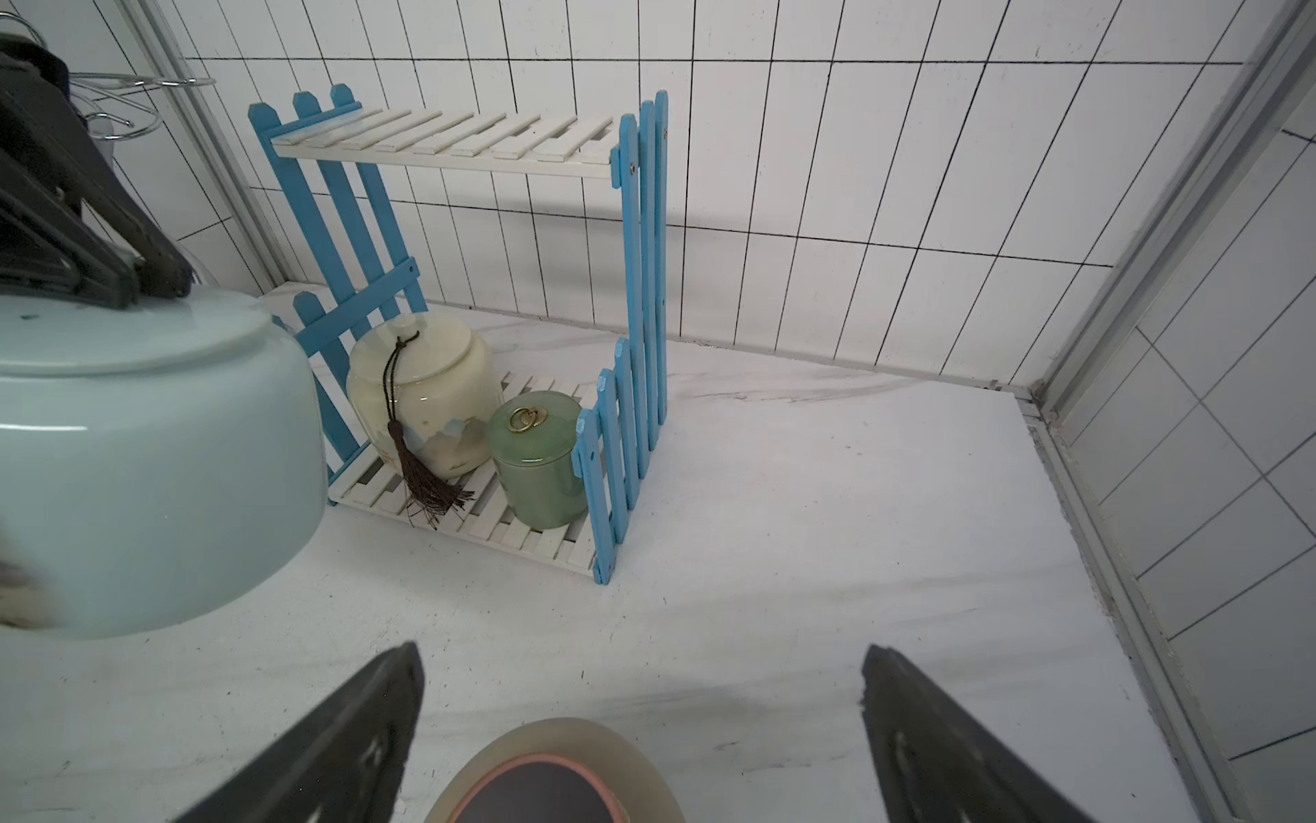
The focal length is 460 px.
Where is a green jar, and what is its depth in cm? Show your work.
Position in the image: (532, 424)
Edge pixels: (532, 391), (541, 529)
Apparent size = sqrt((541 - 532)^2 + (529 - 391)^2) = 138 px
Real size: about 11.2 cm
Distance from the camera = focal length * real size / apparent size = 460 * 11.2 / 138 = 37.3 cm
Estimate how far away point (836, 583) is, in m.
0.381
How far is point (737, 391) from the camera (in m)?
0.558
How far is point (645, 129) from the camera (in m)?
0.298
